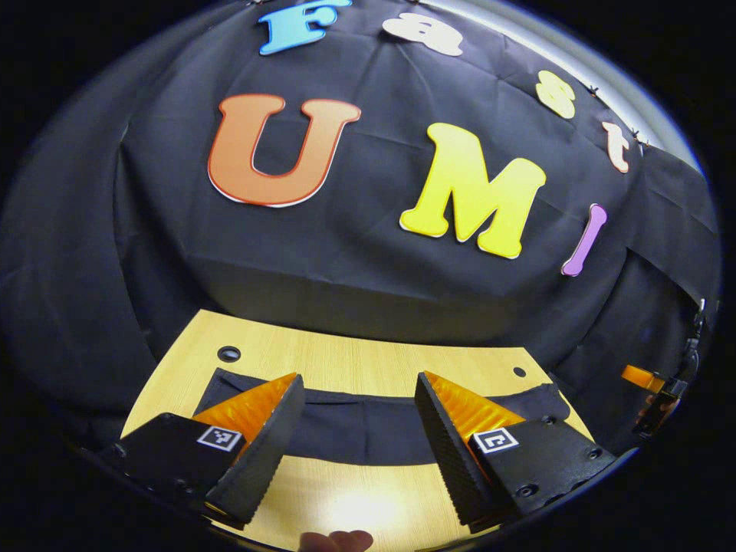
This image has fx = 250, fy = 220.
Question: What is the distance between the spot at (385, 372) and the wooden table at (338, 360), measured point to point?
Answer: 11.7 centimeters or so.

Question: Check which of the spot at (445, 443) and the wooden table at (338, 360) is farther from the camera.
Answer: The wooden table at (338, 360) lies farther out.

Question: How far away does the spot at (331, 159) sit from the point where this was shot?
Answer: The camera is 44.4 centimeters from the spot at (331, 159).

